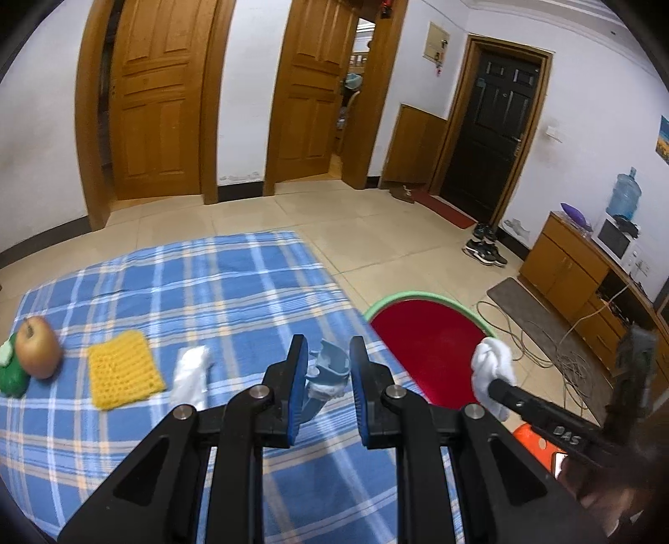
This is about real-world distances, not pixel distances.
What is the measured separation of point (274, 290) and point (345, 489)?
242mm

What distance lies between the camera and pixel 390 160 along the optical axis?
7.349ft

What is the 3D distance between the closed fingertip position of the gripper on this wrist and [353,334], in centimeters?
16.6

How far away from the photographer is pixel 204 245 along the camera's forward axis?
0.355 metres

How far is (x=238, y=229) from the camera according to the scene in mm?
1436

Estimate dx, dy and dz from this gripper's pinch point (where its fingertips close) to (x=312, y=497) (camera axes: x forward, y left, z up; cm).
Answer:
(1.8, 1.4, -14.1)

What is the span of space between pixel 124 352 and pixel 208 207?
1.631m

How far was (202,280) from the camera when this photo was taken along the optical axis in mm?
307

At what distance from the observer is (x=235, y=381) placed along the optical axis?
220mm

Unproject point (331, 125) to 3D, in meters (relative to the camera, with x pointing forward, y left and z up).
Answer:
(2.156, 0.000, 1.446)

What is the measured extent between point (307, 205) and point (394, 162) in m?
1.076

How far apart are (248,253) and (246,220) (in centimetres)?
127.5

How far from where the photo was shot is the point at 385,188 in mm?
2446

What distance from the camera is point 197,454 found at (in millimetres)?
53

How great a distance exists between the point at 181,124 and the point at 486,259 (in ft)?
7.805

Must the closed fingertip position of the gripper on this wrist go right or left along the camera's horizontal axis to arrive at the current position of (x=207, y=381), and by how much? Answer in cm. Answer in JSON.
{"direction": "left", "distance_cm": 11.8}

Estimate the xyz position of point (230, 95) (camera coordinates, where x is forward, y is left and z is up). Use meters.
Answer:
(1.210, 0.624, 1.124)

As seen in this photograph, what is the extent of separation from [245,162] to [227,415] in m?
1.834

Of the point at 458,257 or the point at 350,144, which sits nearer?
the point at 458,257

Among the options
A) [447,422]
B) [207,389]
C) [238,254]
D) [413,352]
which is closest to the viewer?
[447,422]

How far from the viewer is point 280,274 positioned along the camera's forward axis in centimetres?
34.4

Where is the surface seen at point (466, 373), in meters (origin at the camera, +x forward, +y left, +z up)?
(0.391, -0.240, -0.173)

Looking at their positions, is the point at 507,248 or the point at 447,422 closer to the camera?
the point at 447,422

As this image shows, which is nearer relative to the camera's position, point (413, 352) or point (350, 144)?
point (413, 352)

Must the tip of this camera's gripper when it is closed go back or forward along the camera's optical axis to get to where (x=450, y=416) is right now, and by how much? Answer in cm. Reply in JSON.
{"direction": "back", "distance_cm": 6.4}

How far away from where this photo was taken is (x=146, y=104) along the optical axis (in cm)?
113.2

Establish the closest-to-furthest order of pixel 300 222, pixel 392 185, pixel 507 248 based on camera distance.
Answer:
pixel 300 222
pixel 507 248
pixel 392 185
